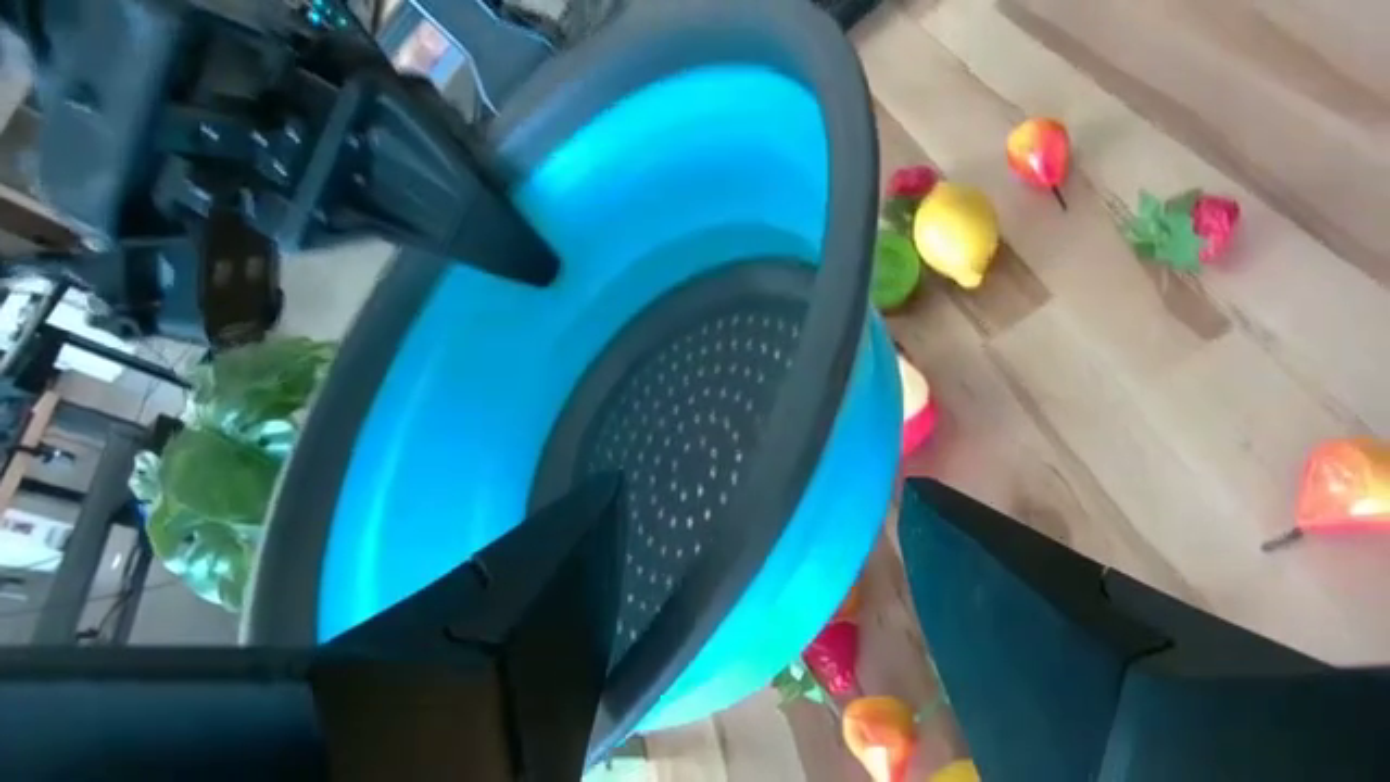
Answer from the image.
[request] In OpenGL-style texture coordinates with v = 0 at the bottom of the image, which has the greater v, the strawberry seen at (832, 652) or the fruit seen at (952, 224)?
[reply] the fruit
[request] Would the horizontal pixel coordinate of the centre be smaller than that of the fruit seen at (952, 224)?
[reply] yes
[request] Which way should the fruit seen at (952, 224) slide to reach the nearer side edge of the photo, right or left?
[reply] right
